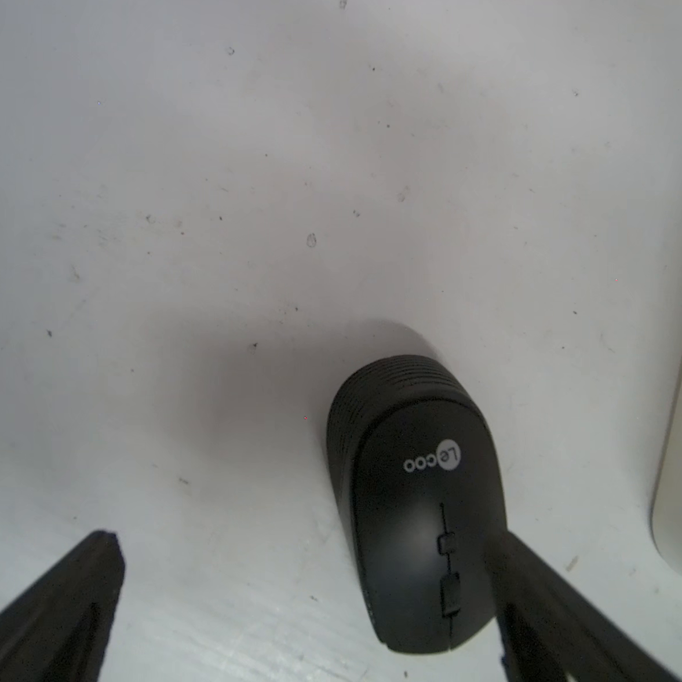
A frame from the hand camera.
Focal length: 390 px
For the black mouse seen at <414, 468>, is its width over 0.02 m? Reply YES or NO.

YES

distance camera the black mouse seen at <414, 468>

About 128 mm

